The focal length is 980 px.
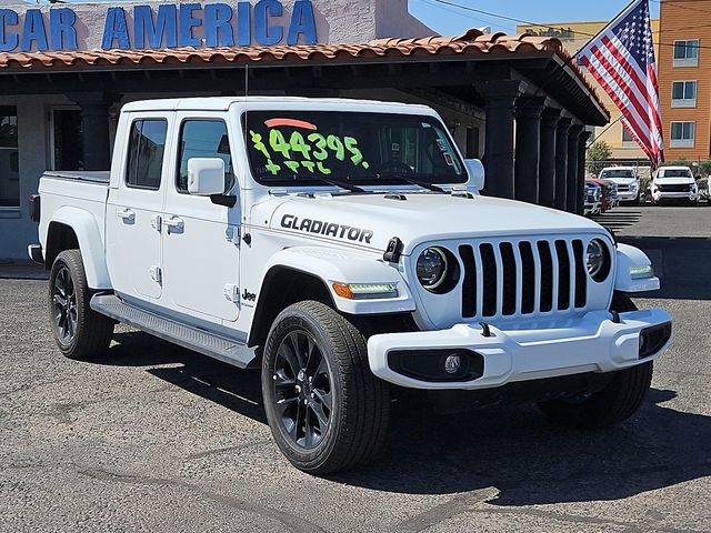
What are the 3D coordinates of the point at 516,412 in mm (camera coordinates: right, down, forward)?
(1012, 921, 6145)

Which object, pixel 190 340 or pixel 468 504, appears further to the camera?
pixel 190 340

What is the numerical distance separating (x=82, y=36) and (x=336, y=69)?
548 centimetres

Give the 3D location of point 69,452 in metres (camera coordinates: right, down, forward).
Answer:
(-1.54, 1.00, 5.26)

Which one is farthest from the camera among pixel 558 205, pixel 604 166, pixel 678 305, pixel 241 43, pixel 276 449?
pixel 604 166

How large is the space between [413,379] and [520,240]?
0.98 metres

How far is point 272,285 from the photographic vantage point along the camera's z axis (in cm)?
531

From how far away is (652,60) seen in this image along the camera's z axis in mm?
15469

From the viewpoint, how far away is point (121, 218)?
6.88 meters

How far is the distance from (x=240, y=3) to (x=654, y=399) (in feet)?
33.3

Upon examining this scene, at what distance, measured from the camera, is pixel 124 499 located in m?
4.52

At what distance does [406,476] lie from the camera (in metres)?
4.88

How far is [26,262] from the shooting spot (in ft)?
48.2

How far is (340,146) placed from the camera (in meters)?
6.16

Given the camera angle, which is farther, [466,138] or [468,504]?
[466,138]

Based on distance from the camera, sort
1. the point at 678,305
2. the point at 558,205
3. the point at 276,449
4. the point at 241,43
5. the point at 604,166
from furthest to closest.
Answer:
the point at 604,166 → the point at 558,205 → the point at 241,43 → the point at 678,305 → the point at 276,449

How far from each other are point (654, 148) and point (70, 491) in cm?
1430

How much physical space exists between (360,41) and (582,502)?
10.6m

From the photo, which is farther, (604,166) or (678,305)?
(604,166)

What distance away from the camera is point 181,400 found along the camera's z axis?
21.1 ft

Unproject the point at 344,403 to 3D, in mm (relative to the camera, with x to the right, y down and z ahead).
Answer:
(-49, 641, 4559)

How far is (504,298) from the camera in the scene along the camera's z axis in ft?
15.9

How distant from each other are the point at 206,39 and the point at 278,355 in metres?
10.6
